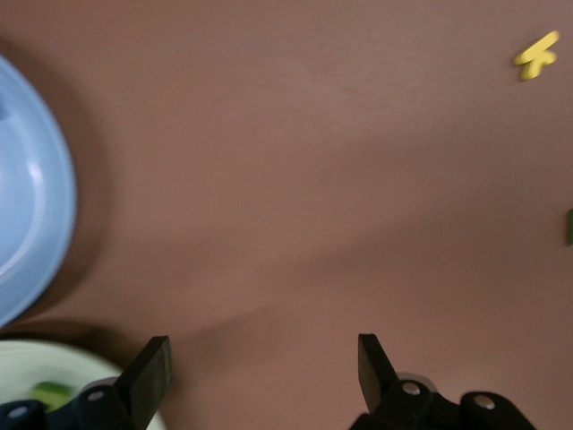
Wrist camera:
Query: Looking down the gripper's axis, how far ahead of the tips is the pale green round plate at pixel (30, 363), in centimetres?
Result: 6.9 centimetres more.
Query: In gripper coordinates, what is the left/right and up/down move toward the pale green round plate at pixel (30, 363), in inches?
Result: Go 6.5 inches to the left and 1.9 inches down.
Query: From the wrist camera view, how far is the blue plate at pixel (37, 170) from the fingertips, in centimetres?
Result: 18.9 centimetres from the fingertips.
